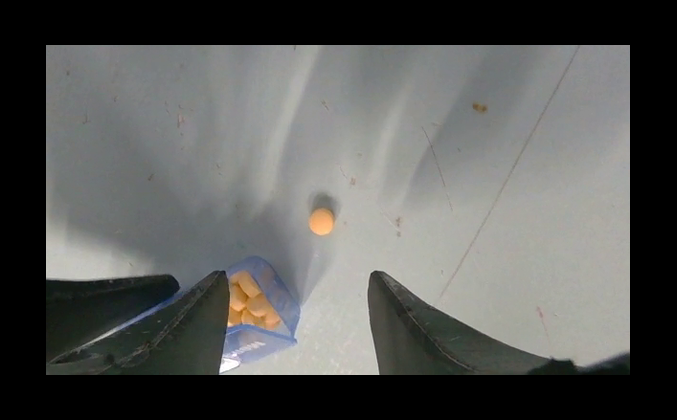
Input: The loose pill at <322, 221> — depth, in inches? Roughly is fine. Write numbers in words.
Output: seven inches
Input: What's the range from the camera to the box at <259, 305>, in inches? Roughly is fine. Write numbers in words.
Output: six inches
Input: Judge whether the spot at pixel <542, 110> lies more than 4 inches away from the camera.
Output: yep
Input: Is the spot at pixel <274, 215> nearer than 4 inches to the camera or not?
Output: nope
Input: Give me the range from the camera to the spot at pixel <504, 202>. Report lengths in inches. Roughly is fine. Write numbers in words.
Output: six inches
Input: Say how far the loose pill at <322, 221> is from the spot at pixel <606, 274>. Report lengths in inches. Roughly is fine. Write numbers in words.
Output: four inches
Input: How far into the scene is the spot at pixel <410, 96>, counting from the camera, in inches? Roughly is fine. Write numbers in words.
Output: six inches
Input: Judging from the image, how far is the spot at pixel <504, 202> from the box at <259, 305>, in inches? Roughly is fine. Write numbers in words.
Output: four inches
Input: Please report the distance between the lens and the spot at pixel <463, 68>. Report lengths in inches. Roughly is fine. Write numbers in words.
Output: six inches
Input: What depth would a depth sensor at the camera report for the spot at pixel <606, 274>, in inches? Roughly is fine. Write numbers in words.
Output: seven inches
